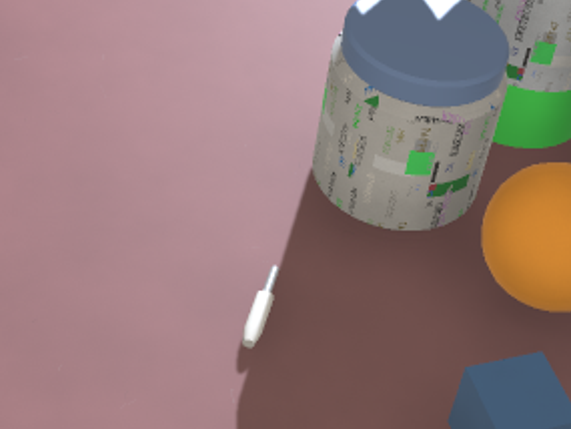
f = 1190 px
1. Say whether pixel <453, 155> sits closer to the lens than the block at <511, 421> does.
no
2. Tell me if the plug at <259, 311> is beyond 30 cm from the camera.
yes
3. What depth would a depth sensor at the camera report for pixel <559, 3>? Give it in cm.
57.5 cm
